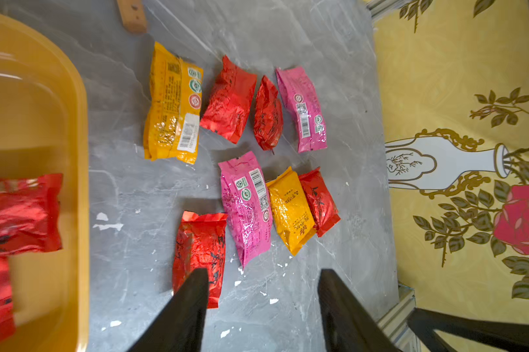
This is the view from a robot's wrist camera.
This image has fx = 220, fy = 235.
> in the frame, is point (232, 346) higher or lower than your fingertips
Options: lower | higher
lower
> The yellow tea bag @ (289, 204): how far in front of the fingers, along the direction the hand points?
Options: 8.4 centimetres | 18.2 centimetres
18.2 centimetres
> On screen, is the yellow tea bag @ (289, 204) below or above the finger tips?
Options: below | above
above
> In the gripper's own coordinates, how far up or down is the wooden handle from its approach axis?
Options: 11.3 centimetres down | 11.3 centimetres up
11.3 centimetres up
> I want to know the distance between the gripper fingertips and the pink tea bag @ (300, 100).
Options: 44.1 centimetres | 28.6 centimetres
28.6 centimetres
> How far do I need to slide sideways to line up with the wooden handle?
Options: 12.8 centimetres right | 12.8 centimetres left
12.8 centimetres left
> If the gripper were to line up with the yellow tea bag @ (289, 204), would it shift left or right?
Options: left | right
right
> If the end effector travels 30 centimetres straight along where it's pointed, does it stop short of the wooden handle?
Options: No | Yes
No
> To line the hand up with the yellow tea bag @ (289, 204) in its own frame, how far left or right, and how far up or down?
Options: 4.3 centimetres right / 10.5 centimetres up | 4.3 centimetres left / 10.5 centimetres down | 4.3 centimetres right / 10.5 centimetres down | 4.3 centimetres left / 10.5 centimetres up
4.3 centimetres right / 10.5 centimetres down
